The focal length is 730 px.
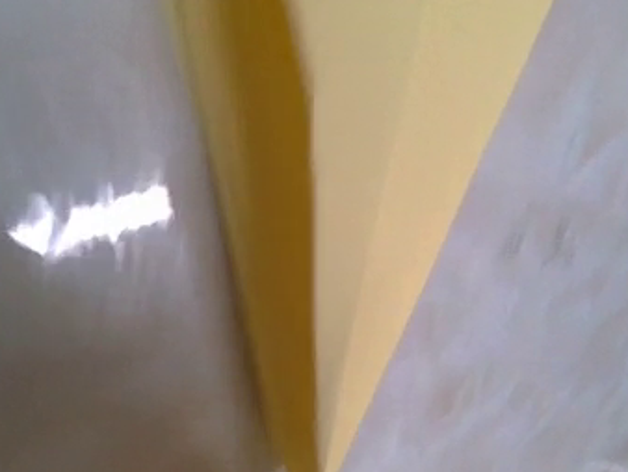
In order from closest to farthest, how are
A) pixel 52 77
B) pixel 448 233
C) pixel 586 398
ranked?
pixel 52 77 → pixel 448 233 → pixel 586 398

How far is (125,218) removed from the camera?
6.1cm

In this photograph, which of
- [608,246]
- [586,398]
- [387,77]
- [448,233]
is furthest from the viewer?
[586,398]

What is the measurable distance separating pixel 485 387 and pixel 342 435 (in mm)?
41

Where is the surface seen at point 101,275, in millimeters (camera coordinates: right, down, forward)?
(-18, 3, 61)

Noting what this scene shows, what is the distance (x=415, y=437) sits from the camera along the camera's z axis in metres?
0.111

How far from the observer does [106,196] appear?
5.9 cm

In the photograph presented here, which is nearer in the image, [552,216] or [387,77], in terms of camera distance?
[387,77]

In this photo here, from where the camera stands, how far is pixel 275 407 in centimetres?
8.1

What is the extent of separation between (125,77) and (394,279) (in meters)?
0.043

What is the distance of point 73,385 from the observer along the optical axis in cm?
6.3

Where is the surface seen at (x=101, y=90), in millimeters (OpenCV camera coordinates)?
(-16, -11, 56)

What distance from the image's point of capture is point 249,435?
8.3 centimetres

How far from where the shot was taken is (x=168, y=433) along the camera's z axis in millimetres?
73

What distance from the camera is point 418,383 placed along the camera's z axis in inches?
4.16

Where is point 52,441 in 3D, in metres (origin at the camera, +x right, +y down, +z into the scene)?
(-0.024, 0.019, 0.063)

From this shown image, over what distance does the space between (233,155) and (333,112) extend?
1.1 centimetres

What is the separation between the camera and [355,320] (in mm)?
84

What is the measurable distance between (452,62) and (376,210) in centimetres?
1.8

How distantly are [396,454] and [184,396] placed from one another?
47 millimetres

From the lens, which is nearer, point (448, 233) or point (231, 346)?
point (231, 346)

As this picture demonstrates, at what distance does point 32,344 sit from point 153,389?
0.048ft

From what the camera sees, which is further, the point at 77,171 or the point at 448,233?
the point at 448,233
